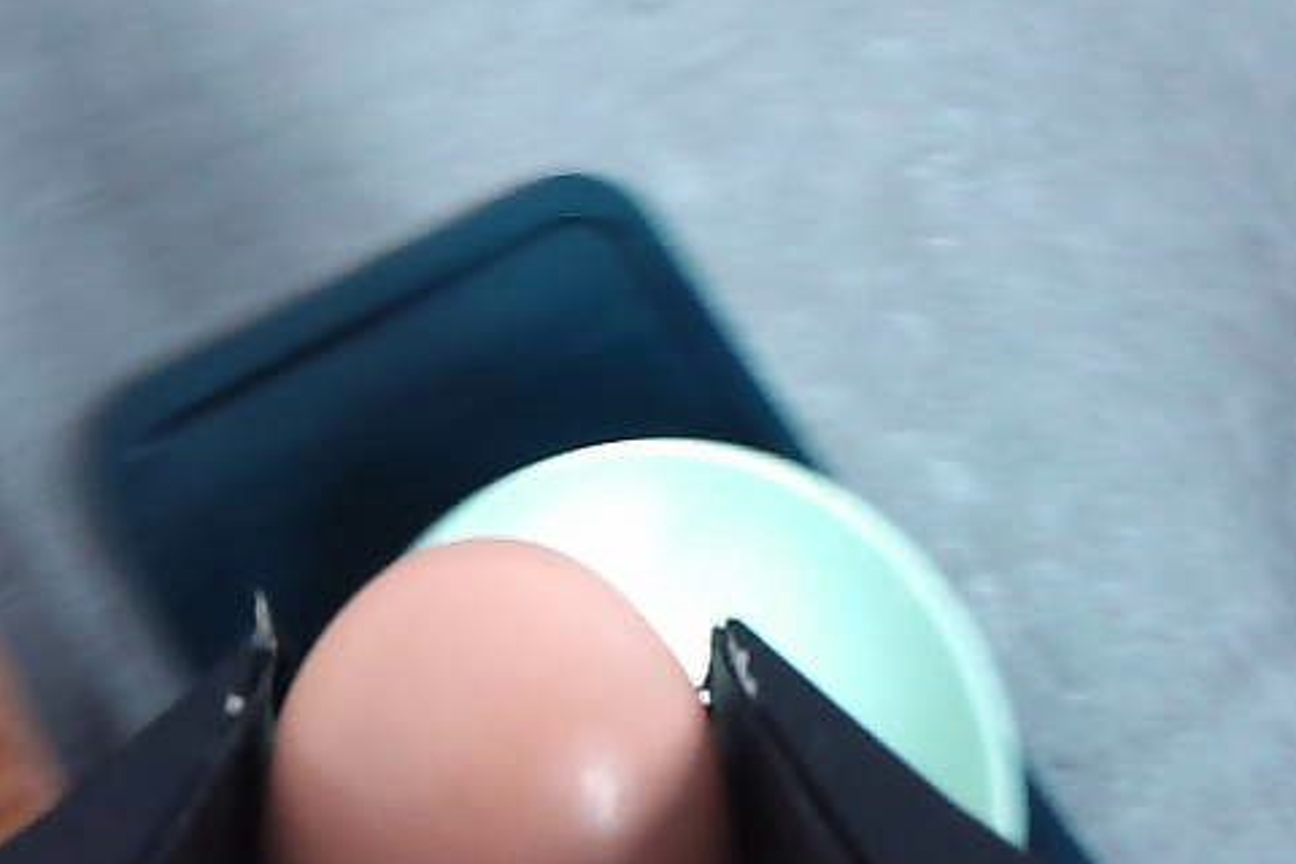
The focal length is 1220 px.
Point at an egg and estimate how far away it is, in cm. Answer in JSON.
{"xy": [500, 832], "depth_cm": 9.5}
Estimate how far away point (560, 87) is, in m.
0.36
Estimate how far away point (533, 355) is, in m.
0.33
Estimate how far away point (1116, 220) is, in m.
0.37
